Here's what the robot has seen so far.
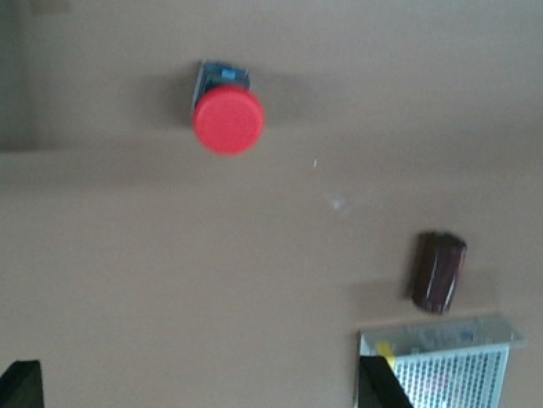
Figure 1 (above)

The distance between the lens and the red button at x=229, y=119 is 28 centimetres.
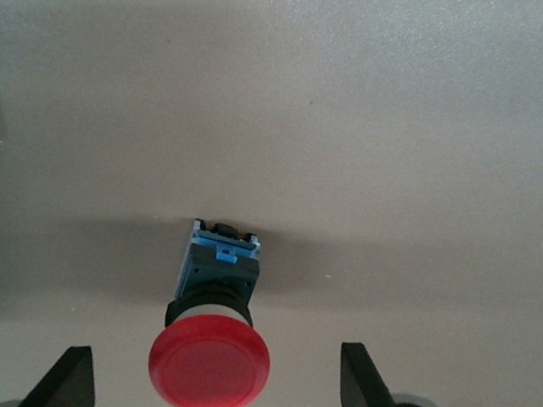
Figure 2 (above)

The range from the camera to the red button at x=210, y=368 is 14 centimetres.
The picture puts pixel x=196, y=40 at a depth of 18 centimetres.
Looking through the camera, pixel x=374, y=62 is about 19 centimetres away.
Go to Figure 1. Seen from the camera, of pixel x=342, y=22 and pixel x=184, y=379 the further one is pixel x=184, y=379.
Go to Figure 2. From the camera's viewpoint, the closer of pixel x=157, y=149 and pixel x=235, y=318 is pixel x=235, y=318.
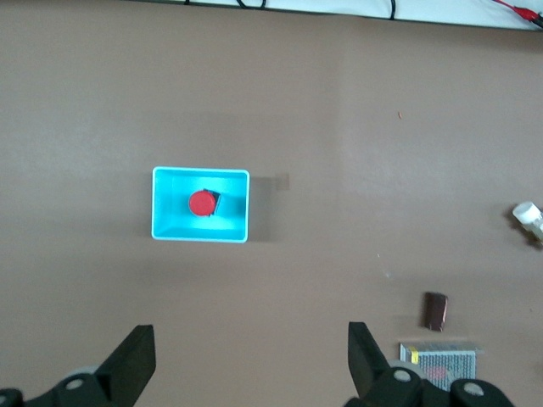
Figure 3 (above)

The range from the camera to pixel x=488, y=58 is 55 centimetres.
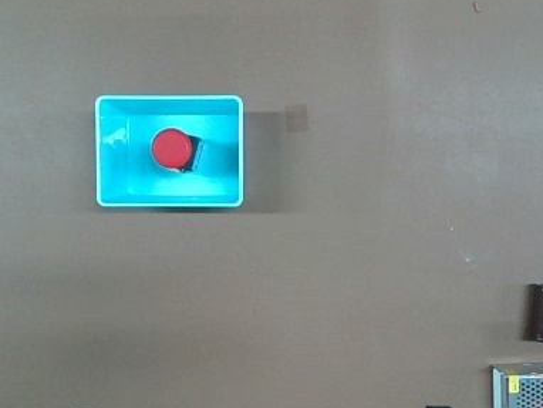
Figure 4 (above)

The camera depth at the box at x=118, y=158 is 59 centimetres.
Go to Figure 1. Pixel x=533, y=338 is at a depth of 51 centimetres.
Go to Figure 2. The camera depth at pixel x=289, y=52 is 18 centimetres.
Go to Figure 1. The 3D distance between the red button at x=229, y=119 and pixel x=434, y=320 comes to 29 centimetres.
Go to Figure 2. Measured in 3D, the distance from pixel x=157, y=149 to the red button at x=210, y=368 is 9 centimetres.
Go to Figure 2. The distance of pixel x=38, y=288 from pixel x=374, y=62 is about 18 centimetres.
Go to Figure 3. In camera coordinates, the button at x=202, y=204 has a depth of 48 centimetres.
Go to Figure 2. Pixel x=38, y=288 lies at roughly 21 centimetres from the camera.
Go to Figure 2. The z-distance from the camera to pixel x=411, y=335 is 24 centimetres.
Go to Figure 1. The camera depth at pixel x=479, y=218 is 44 centimetres.
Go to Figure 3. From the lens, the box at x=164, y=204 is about 53 centimetres away.
